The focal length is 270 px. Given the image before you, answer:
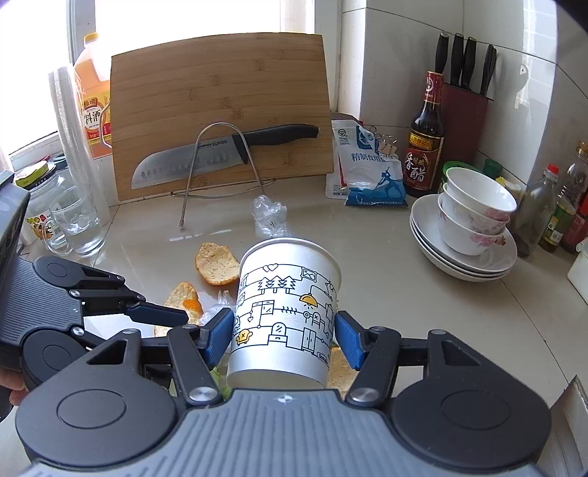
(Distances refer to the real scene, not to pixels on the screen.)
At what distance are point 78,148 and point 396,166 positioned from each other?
54.4 cm

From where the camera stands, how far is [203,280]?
328 millimetres

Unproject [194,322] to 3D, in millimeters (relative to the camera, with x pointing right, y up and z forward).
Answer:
(-86, -67, 246)

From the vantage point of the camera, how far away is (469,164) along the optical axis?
1.481 feet

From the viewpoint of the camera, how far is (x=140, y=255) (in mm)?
363

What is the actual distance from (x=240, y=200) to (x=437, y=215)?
1.075ft

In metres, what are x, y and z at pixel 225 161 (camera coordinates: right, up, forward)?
(-0.088, 0.135, 0.386)

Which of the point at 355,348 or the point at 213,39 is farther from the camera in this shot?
the point at 213,39

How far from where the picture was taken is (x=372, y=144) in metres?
0.439

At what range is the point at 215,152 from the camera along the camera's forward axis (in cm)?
37.6

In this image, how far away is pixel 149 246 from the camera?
37.7cm

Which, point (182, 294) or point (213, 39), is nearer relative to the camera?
point (182, 294)

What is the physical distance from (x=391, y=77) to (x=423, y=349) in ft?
1.751

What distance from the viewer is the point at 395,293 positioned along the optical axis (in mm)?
310

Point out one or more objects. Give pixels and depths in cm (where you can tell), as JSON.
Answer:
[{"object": "salt bag", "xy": [371, 173], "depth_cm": 42.8}, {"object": "bamboo cutting board", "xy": [221, 106], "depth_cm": 36.2}, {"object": "knife", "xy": [206, 161], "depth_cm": 37.9}, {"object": "vinegar bottle", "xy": [426, 139], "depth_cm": 40.5}, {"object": "white printed paper cup", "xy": [285, 316], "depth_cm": 12.0}, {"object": "glass mug", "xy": [79, 224]}]

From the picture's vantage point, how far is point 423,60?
0.402 meters

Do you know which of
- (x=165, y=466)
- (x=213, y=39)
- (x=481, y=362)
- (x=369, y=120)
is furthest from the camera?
(x=369, y=120)

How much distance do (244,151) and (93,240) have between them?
276 mm
